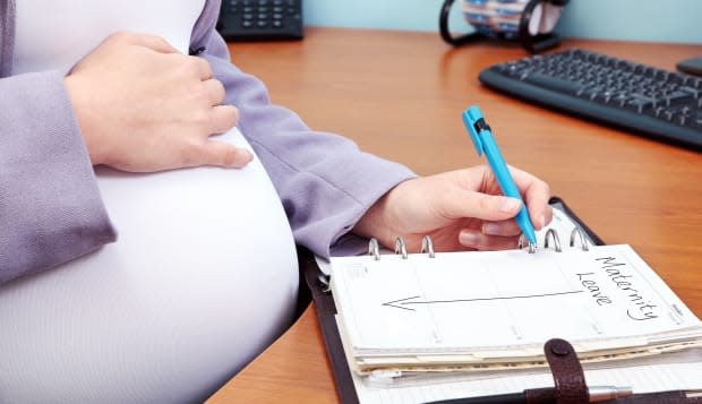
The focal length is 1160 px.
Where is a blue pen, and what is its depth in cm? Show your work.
Pixel: (497, 165)
Opposite edges: (469, 108), (536, 245)
Span in pixels = √((536 - 469)² + (245 - 108)²) = 153 px
Actual span ≈ 10.3 cm
Depth = focal length × actual span / span in pixels = 1160 × 10.3 / 153 = 78.1 cm
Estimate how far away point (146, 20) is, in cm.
77.7
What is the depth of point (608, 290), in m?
0.707
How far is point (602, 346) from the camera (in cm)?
65.9
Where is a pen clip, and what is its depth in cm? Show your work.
Pixel: (476, 127)
Opposite edges: (471, 106), (481, 155)
Span in pixels = √((481 - 471)² + (155 - 106)²) = 50 px
Actual span ≈ 3.4 cm
Depth = focal length × actual span / span in pixels = 1160 × 3.4 / 50 = 78.9 cm
